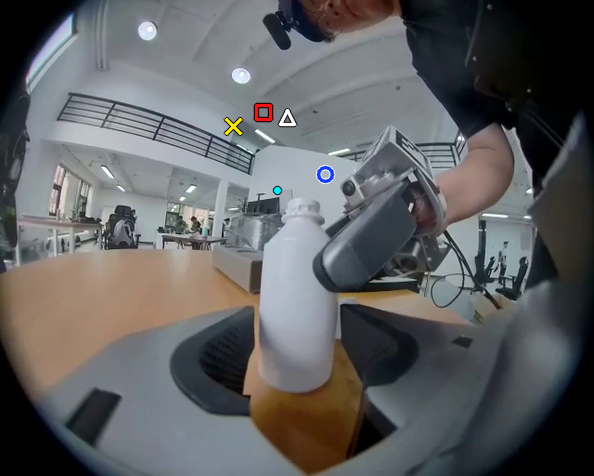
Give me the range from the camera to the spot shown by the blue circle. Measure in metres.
3.67 m.
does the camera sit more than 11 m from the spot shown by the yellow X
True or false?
False.
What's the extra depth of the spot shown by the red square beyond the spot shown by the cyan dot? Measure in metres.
1.00 m.
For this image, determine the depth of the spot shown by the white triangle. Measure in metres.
6.66 m.
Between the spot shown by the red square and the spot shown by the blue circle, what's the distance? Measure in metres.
5.69 m.
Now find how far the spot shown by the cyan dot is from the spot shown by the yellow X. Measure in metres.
4.02 m.
